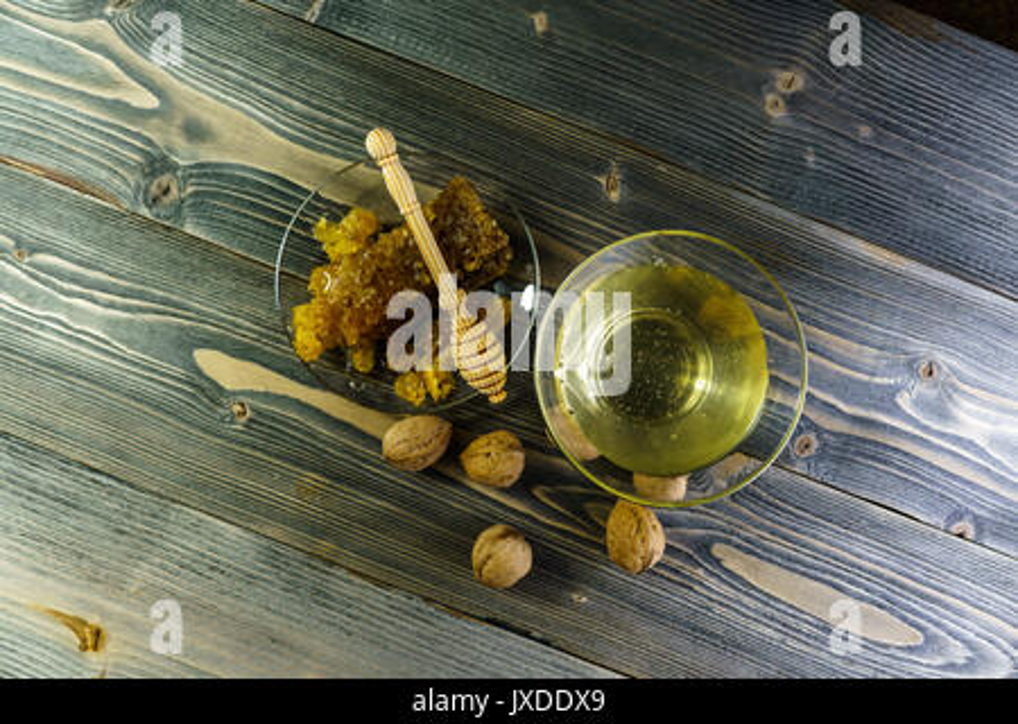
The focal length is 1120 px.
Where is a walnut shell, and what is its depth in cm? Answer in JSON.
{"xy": [634, 537], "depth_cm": 61.6}
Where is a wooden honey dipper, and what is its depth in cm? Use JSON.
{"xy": [451, 299], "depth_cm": 58.9}
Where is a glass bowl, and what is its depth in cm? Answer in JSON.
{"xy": [673, 369], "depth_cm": 57.9}
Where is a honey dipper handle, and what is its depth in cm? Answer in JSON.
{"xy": [410, 211], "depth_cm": 58.2}
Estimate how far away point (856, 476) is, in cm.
64.7
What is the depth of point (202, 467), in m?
0.647
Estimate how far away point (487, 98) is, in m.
0.649
